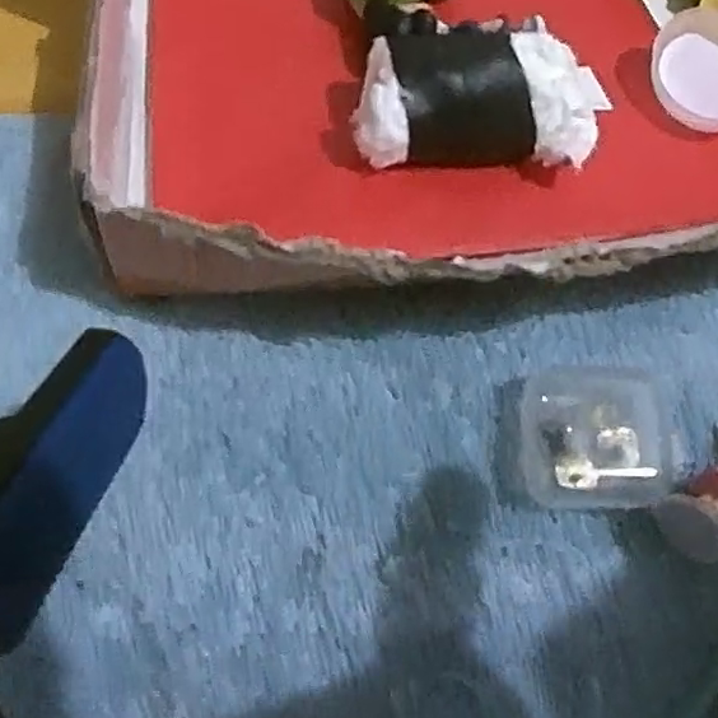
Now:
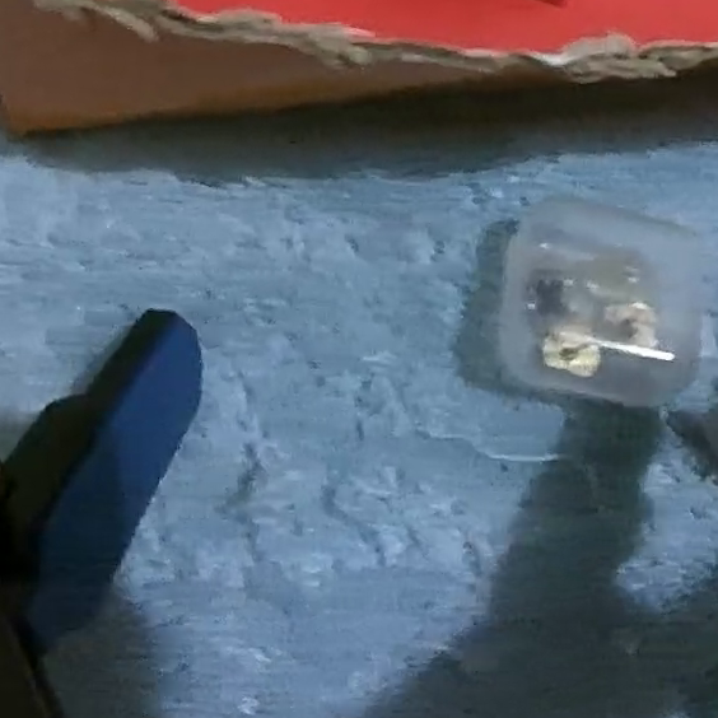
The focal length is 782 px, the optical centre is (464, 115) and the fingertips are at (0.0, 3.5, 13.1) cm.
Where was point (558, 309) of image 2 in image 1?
[563, 449]
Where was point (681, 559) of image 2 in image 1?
[645, 623]
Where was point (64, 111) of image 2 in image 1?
[166, 285]
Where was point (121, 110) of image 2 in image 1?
[213, 288]
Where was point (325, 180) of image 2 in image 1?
[368, 340]
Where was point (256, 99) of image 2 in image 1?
[316, 284]
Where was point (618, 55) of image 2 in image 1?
[585, 257]
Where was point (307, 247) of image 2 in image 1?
[358, 392]
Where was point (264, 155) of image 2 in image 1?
[321, 320]
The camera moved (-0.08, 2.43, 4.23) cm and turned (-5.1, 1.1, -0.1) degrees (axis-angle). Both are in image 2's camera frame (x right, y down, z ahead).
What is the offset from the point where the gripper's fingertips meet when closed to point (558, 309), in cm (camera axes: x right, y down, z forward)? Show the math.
Same point in image 1: (563, 449)
Lens distortion: too large to triangulate
Depth by eye ≈ 13.2 cm
Right of the camera = (x - centre x) * depth / focal length = (558 - 464) * 13.2 / 782 = 1.6 cm
Down from the camera = (y - centre y) * depth / focal length = (309 - 115) * 13.2 / 782 = 3.3 cm
Offset = (right, down, depth) - fingertips = (1.6, 3.3, 13.2) - (0.0, 3.5, 13.1) = (1.6, -0.2, 0.1) cm
If I closed now, would that point be between the fingertips? yes
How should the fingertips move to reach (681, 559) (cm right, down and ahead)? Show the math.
Same point in image 1: (645, 623)
Lens distortion: too large to triangulate
Depth by eye ≈ 11.2 cm
Right of the camera ≈ 3.6 cm
Down from the camera ≈ 7.4 cm
Offset = (right, down, depth) - fingertips = (3.6, 7.4, 11.2) - (0.0, 3.5, 13.1) = (3.6, 3.9, -1.9) cm
If I closed now, would that point be between the fingertips? no
